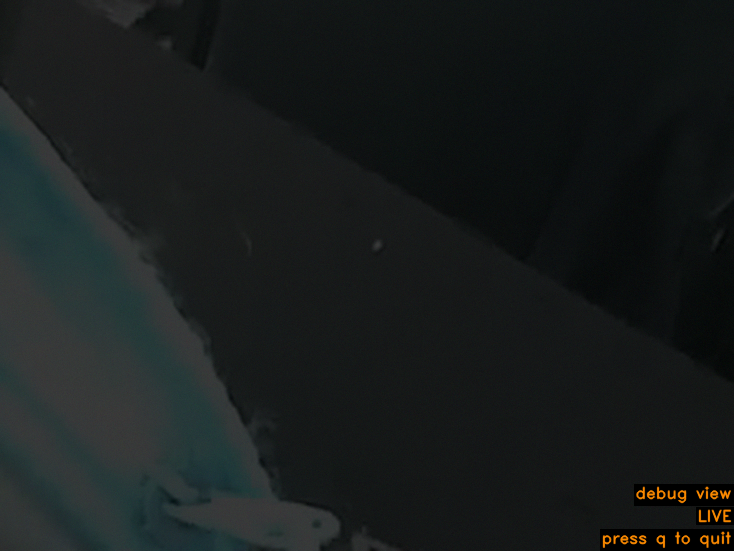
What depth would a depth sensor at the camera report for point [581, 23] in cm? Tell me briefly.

Point [581, 23] sits about 74.9 centimetres away.

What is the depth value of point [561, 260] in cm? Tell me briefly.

Roughly 81.2 centimetres.

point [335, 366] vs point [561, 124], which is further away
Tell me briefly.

I think point [561, 124].

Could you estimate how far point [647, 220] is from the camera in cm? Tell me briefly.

Depth: 87.0 centimetres.

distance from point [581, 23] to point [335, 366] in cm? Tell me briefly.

I get 39.4 centimetres.

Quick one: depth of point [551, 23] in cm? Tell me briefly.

76.0 centimetres.

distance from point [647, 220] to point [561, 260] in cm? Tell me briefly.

About 10.0 centimetres apart.

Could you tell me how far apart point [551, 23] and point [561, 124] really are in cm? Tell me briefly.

Looks like 6.5 centimetres.

